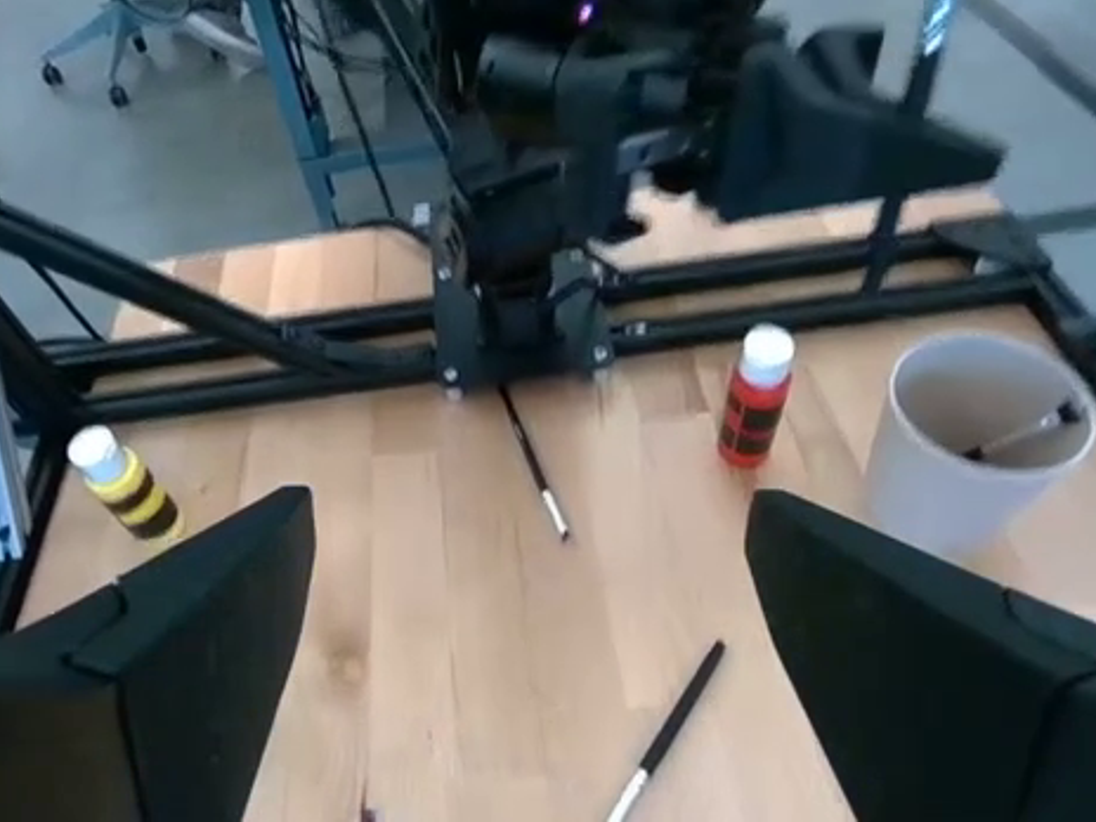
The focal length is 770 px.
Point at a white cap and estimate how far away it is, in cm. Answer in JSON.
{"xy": [766, 360], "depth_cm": 42.6}
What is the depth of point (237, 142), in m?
2.403
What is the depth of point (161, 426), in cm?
58.4
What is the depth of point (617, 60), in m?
0.223
